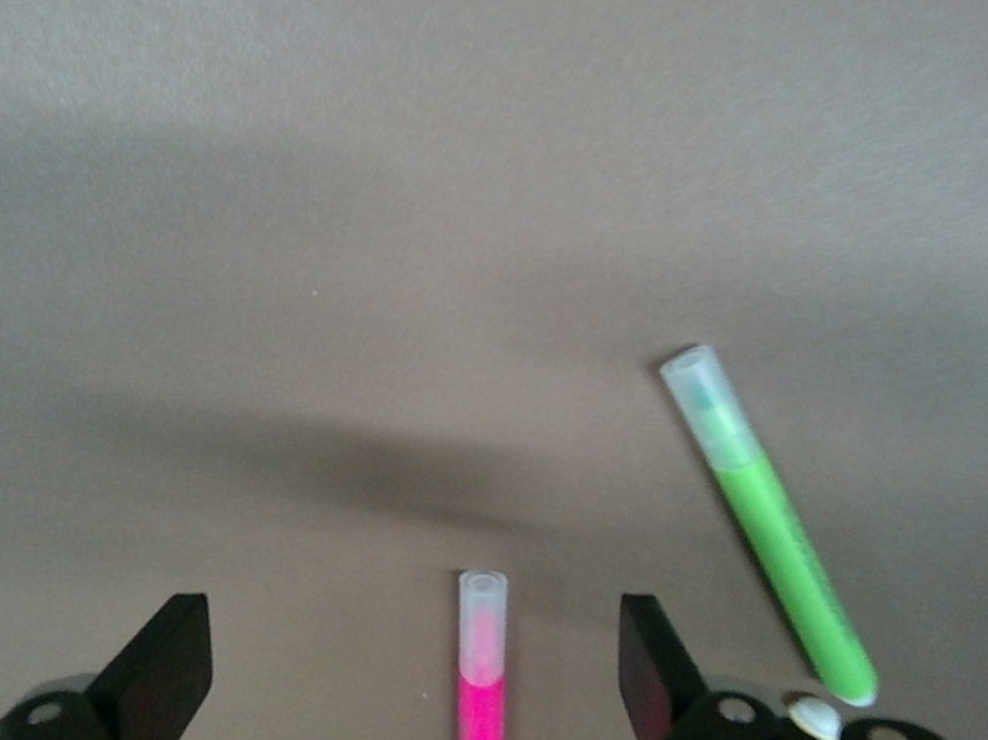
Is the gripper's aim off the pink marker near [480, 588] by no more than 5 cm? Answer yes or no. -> yes
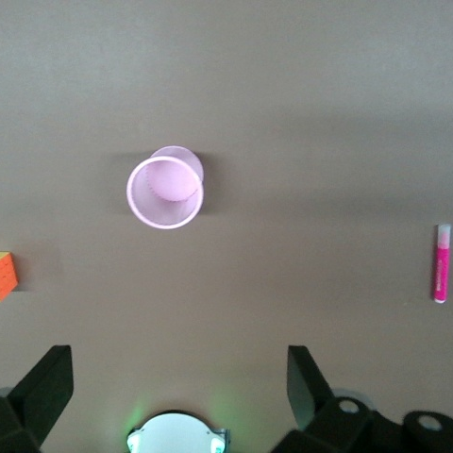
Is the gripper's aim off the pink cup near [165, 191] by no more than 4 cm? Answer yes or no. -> no
